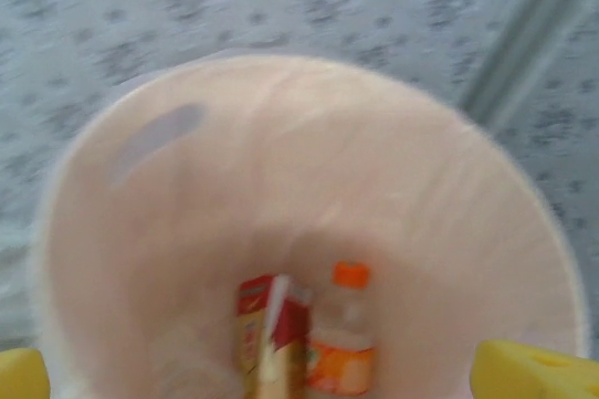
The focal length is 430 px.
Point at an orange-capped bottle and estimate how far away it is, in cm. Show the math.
Pixel: (343, 350)
Endpoints: (310, 344), (374, 348)
Size in pixels = sqrt((374 - 310)^2 + (348 - 344)^2) = 64 px
True size ≈ 5.7 cm
Distance = focal length * true size / size in pixels = 430 * 5.7 / 64 = 38.3 cm
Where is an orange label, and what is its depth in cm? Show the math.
Pixel: (337, 371)
Endpoints: (308, 364), (371, 374)
Size in pixels = sqrt((371 - 308)^2 + (374 - 364)^2) = 64 px
True size ≈ 5.6 cm
Distance = focal length * true size / size in pixels = 430 * 5.6 / 64 = 37.6 cm
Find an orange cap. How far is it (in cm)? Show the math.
Pixel: (349, 273)
Endpoints: (333, 271), (369, 277)
Size in pixels = sqrt((369 - 333)^2 + (277 - 271)^2) = 36 px
True size ≈ 3.4 cm
Distance = focal length * true size / size in pixels = 430 * 3.4 / 36 = 40.6 cm
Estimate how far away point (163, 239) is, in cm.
34.3
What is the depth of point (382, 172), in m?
0.329
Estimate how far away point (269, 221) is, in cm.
38.6
